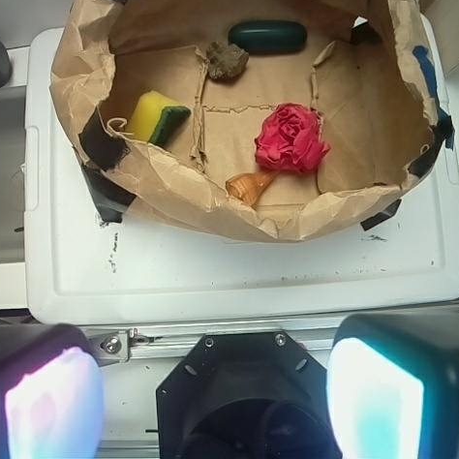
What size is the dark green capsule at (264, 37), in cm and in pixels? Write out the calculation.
True span ≈ 7.2 cm
Opposite edges: (229, 37), (306, 37)
Apparent span = 306 − 229 = 77 px
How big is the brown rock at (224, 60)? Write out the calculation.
True span ≈ 3.4 cm
Opposite edges: (209, 60), (247, 60)
Apparent span = 247 − 209 = 38 px
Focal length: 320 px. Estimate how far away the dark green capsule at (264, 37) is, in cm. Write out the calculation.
Depth = focal length × true span ÷ apparent span = 320 × 7.2 ÷ 77 = 29.9 cm
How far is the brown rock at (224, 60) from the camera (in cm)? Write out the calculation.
Depth = focal length × true span ÷ apparent span = 320 × 3.4 ÷ 38 = 28.6 cm
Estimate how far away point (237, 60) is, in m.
0.271
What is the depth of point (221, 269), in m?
0.283
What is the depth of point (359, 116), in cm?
28.8
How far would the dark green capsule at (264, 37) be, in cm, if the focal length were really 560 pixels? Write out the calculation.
Depth = focal length × true span ÷ apparent span = 560 × 7.2 ÷ 77 = 52.4 cm
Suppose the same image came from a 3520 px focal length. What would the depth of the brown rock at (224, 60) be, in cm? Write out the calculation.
Depth = focal length × true span ÷ apparent span = 3520 × 3.4 ÷ 38 = 314.9 cm
